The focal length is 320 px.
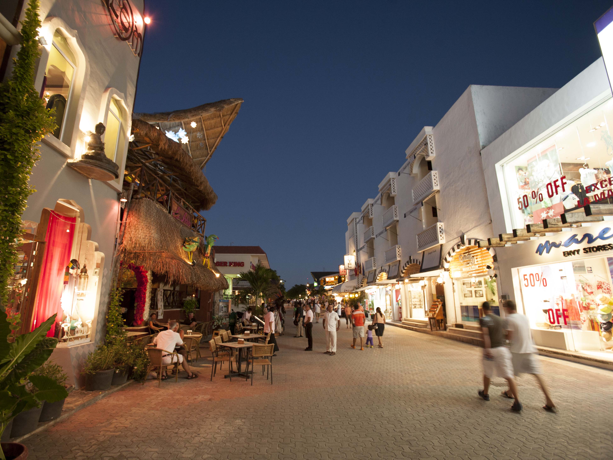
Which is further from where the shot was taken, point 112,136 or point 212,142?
point 212,142

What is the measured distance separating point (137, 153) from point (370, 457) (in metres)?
10.4

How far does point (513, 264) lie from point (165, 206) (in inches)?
502

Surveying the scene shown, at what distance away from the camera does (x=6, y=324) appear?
8.95 ft

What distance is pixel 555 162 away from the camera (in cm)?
1065

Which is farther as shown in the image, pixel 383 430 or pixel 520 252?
pixel 520 252

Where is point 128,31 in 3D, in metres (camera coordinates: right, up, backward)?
(-4.64, 5.16, -8.34)

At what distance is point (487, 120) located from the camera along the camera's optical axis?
45.7 ft

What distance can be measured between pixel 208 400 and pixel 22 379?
3596 mm

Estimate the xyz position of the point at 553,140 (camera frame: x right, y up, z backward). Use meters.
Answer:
(7.75, 2.81, -10.40)

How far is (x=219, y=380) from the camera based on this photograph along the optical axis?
7.65m

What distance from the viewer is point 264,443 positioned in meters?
4.15

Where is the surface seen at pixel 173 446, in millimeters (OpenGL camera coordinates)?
(-1666, -2706, -4013)

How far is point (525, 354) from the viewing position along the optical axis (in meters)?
5.47

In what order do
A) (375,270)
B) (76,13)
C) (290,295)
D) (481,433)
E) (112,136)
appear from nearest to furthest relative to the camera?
(481,433)
(76,13)
(112,136)
(375,270)
(290,295)

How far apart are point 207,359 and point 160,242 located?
409 centimetres

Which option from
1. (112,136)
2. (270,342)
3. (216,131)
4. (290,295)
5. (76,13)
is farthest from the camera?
(290,295)

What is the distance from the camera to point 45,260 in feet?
21.5

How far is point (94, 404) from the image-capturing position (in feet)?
18.4

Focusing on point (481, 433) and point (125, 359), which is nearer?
point (481, 433)

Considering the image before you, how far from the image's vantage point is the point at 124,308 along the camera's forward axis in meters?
8.13

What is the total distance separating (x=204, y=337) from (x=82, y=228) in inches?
372

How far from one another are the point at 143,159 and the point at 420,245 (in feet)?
50.7
